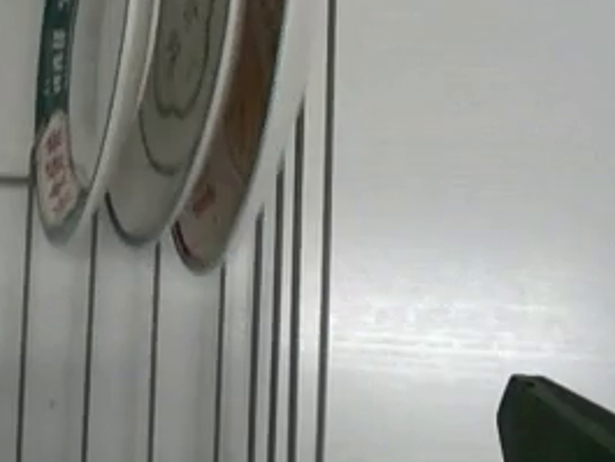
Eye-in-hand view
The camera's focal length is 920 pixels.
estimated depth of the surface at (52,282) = 44 cm
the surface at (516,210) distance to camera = 46 cm
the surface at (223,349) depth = 44 cm
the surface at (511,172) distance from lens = 46 cm
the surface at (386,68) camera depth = 46 cm
